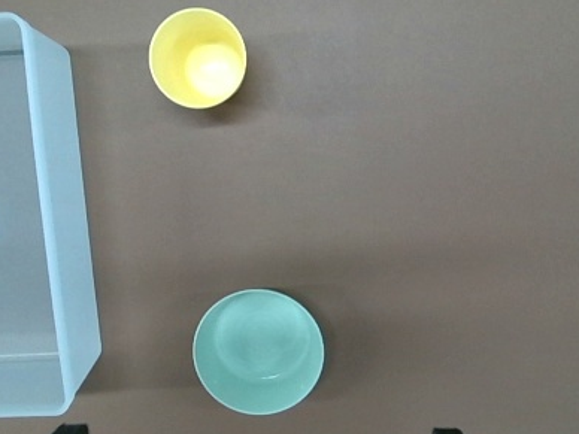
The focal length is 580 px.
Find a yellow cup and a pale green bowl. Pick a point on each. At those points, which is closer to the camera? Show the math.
Yellow cup: pixel (197, 48), depth ~ 52.1 cm
Pale green bowl: pixel (257, 345), depth ~ 57.7 cm
Compare the depths: 52.1 < 57.7
Closer: yellow cup
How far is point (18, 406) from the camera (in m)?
0.490
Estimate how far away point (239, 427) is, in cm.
58.8
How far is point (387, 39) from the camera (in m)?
0.529
